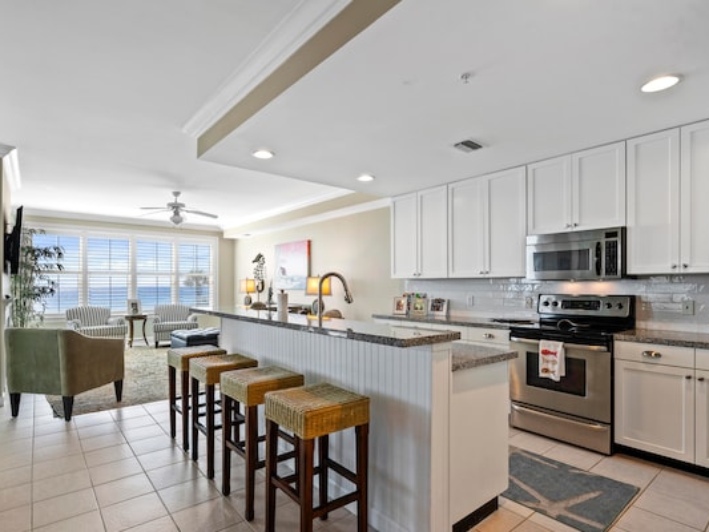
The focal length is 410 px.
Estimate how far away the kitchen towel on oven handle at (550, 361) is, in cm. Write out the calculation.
Edges: (552, 340), (552, 380)
Real span ~ 30.2 cm
Span in pixels = 380 - 340 = 40 px
Depth = focal length * real span / span in pixels = 410 * 30.2 / 40 = 309.6 cm
